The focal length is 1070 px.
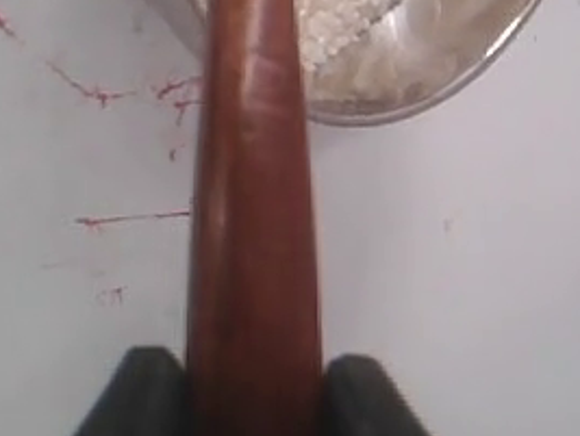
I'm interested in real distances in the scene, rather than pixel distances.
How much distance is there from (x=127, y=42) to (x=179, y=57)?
19 mm

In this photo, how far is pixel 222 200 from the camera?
0.358ft

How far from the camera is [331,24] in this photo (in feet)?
0.918

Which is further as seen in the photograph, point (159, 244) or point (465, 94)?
point (465, 94)

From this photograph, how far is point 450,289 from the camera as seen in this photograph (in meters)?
0.417

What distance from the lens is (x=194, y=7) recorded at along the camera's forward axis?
22.2 cm

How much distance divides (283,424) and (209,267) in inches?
0.68

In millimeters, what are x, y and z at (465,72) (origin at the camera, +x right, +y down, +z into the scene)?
(47, -39, 287)

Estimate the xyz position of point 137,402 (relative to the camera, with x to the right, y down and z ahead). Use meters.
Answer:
(-0.016, 0.019, 0.113)

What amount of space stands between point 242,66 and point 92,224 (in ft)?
0.649

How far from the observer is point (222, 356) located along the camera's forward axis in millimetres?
108

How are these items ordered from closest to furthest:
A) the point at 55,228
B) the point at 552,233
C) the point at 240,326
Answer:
the point at 240,326
the point at 55,228
the point at 552,233

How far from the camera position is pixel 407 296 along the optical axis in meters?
0.400

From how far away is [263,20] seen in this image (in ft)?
0.366

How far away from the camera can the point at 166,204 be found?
31.6 cm

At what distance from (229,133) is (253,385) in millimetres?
26

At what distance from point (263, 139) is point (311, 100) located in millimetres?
170

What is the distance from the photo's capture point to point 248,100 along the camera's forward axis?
0.110 metres

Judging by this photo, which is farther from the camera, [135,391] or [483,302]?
[483,302]

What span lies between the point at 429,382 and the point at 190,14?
9.37 inches

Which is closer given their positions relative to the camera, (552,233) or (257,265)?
(257,265)

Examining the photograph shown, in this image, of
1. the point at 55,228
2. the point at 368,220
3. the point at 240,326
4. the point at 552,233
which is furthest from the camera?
the point at 552,233

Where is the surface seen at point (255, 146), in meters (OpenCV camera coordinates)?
(-0.004, -0.007, 0.109)
